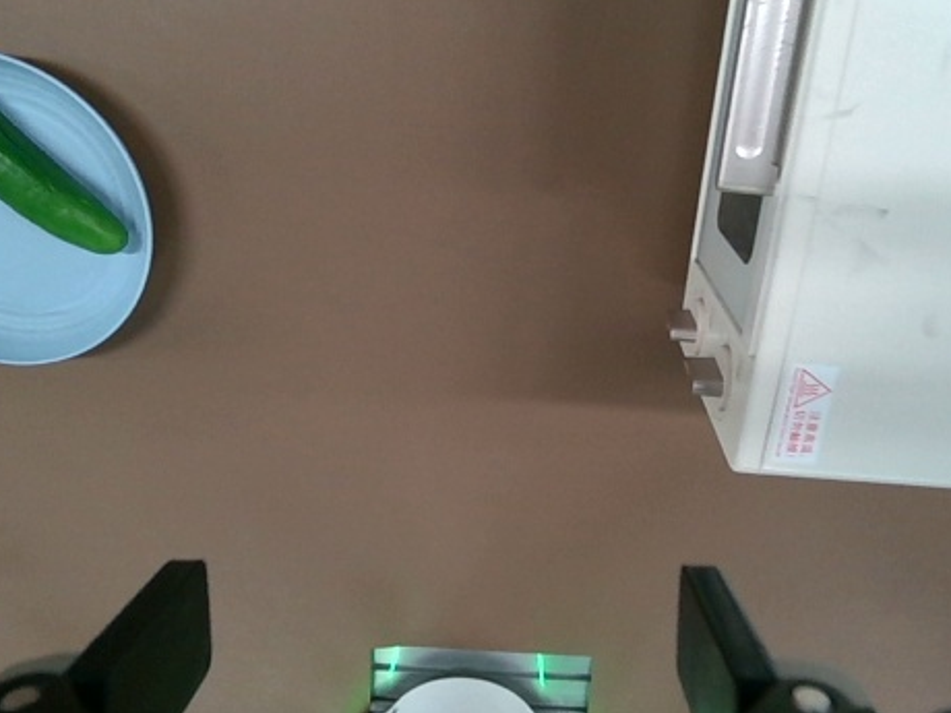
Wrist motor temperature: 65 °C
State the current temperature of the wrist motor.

The wrist motor is at 65 °C.

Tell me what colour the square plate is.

The plate is round rather than square, and it is light blue.

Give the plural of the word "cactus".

Cacti or cactuses

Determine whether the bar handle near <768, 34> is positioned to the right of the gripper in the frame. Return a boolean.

True

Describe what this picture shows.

A long green vegetable lies on a light blue plate at the left of a brown surface, with a white oven-like appliance at the right and black gripper fingers along the bottom edge.

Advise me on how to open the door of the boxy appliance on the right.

Pull gently on its bar handle.

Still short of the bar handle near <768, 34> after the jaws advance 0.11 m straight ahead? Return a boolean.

True

